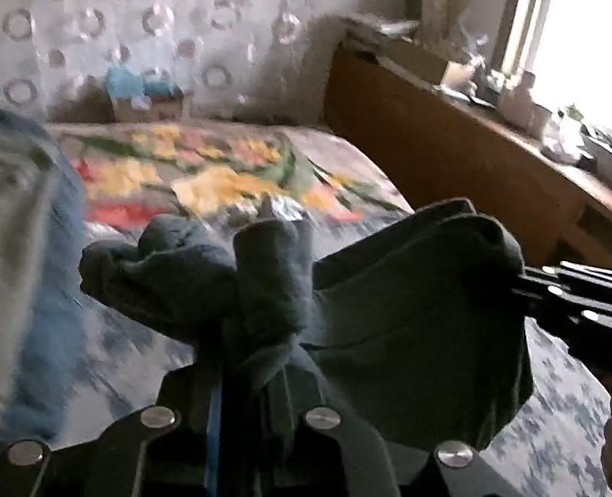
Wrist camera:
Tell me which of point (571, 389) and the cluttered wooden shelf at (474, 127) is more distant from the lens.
The cluttered wooden shelf at (474, 127)
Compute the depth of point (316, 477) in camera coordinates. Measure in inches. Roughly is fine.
Approximately 3 inches
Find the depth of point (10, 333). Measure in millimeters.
Approximately 169 millimeters
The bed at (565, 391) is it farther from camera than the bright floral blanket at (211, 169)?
No
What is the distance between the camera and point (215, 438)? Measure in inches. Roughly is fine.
Approximately 3 inches
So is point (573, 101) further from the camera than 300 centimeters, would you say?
No
